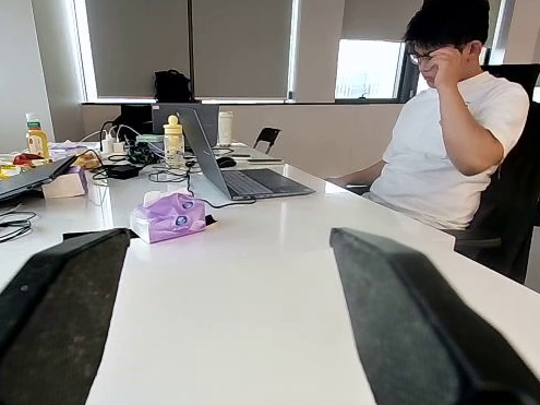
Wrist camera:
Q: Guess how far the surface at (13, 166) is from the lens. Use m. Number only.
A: 0.969
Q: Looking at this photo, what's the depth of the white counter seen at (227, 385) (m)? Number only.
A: 0.290
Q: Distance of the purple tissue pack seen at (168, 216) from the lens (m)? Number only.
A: 0.586
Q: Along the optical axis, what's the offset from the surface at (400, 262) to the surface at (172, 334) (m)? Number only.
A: 0.275
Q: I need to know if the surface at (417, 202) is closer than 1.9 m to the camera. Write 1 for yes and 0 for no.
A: 1
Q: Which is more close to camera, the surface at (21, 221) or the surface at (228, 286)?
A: surface at (228, 286)
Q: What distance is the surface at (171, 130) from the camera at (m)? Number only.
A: 1.197
